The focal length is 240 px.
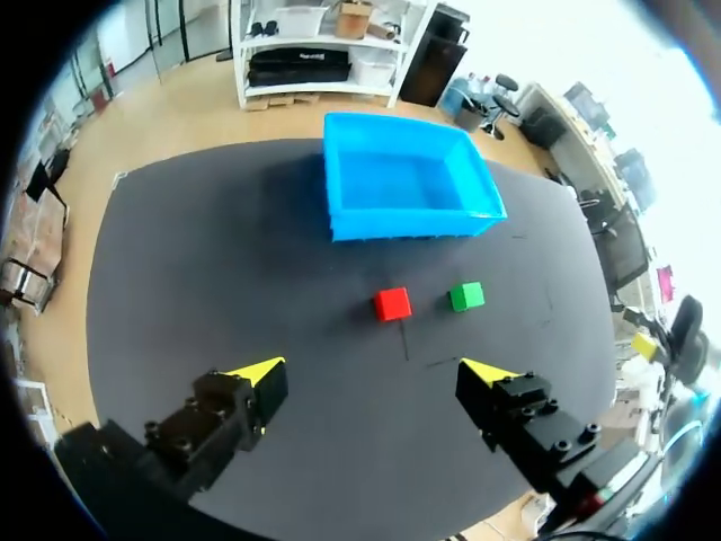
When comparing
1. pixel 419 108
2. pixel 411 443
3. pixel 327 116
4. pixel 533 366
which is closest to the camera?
pixel 411 443

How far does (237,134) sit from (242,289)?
4.671ft

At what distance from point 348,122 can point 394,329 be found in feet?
0.89

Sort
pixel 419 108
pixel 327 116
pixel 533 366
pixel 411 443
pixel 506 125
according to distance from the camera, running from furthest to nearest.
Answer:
pixel 506 125 → pixel 419 108 → pixel 533 366 → pixel 327 116 → pixel 411 443

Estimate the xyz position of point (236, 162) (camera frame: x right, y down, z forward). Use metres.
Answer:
(-0.203, -0.170, 0.285)

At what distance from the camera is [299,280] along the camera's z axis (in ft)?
0.85

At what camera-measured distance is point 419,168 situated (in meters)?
0.35

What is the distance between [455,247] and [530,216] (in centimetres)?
23.5

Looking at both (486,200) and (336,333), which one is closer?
(336,333)

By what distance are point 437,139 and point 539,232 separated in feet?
0.92

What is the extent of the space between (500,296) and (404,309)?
0.564ft

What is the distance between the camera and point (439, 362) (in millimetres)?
266

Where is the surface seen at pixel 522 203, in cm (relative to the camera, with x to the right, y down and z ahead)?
(31.3, -15.0, 40.4)

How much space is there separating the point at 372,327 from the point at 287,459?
0.614ft

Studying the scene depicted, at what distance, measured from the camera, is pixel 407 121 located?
28.3 cm

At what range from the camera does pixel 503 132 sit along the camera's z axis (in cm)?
180.2

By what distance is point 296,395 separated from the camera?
221 mm

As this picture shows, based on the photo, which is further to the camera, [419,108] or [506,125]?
[506,125]

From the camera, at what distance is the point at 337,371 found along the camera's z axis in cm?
23.9

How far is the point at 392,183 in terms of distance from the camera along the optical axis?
325 millimetres

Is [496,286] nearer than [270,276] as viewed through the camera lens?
No

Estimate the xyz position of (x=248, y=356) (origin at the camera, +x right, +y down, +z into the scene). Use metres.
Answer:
(-0.132, 0.087, 0.220)

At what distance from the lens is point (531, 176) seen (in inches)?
18.02
